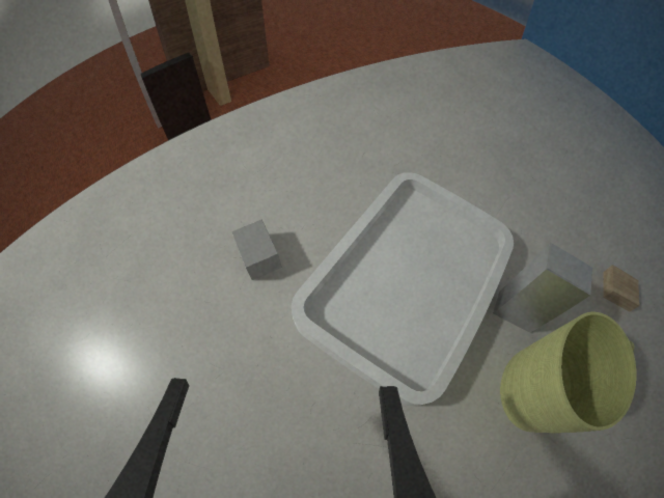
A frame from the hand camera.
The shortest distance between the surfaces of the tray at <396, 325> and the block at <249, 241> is 2.9 cm.
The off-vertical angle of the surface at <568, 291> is 0 degrees.
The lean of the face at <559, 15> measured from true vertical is 0 degrees.
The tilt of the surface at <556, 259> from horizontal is 0 degrees.
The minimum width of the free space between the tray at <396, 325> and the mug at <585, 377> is 3.9 cm.
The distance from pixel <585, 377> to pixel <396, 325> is 15.9 cm.
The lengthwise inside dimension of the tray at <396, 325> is 15.3 cm.
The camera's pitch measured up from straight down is 30 degrees.
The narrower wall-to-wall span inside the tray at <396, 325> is 10.3 cm.
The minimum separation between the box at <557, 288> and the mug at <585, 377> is 1.0 cm.
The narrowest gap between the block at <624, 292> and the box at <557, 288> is 9.6 cm.
